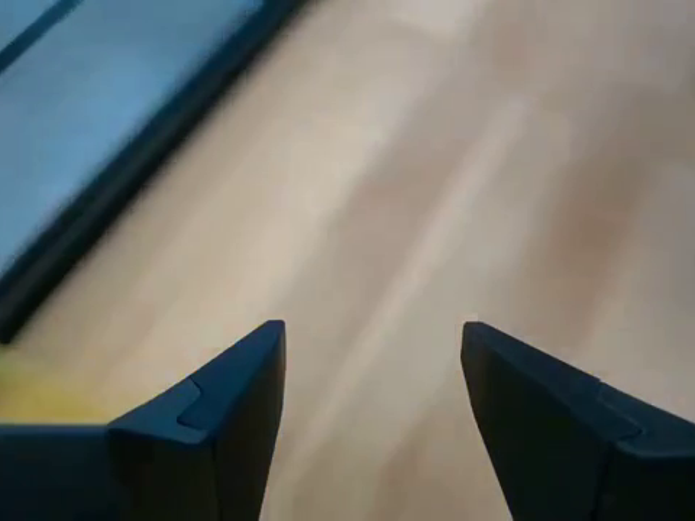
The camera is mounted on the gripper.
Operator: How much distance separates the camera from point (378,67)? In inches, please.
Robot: The camera is 11.6 inches from point (378,67).
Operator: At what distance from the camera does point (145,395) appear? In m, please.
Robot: Around 0.211 meters.
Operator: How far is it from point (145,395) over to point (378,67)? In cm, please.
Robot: Straight line: 23.1 centimeters.
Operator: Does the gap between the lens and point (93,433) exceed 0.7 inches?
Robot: yes
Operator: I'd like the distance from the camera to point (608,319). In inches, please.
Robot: I'd estimate 9.3 inches.
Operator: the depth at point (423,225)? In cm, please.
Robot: It's 25.3 centimeters away.
